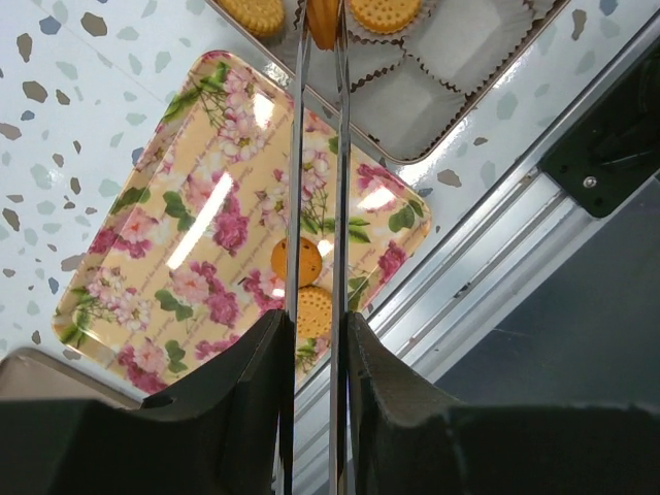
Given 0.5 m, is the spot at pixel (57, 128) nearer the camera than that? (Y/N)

Y.

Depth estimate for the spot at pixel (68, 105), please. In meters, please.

0.308 m.

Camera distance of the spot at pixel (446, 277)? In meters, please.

0.345 m.

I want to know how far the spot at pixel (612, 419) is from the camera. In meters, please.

0.033 m.

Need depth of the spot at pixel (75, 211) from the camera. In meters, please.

0.336 m.

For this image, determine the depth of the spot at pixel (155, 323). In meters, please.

0.364 m.

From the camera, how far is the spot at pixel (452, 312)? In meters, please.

0.355 m.

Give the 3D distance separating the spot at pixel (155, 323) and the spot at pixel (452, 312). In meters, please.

0.267 m.

